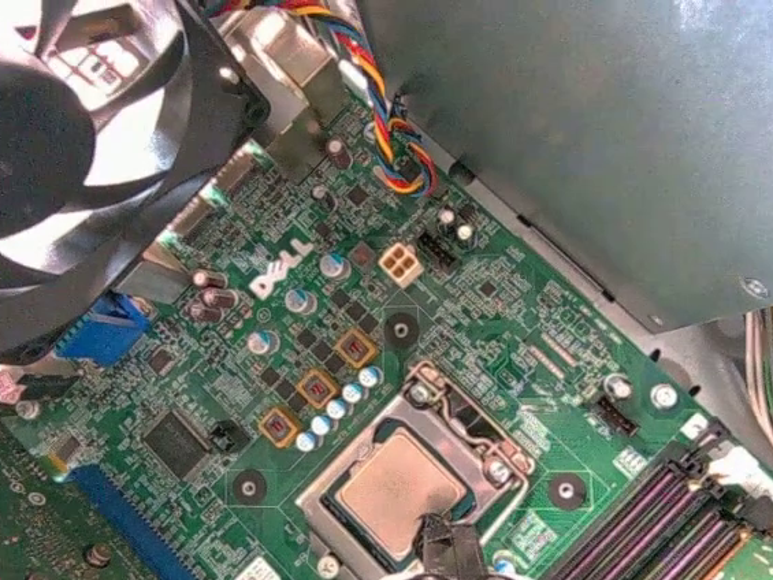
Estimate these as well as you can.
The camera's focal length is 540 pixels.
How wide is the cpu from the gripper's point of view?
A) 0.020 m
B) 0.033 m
B)
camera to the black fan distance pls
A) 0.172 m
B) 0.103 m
B)
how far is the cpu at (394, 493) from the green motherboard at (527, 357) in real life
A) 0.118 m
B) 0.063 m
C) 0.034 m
B)
